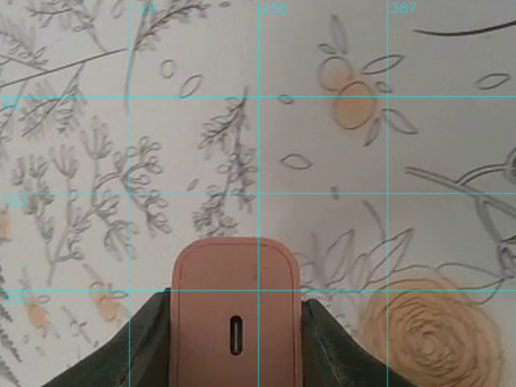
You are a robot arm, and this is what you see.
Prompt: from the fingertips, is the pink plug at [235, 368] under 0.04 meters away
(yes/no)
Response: Yes.

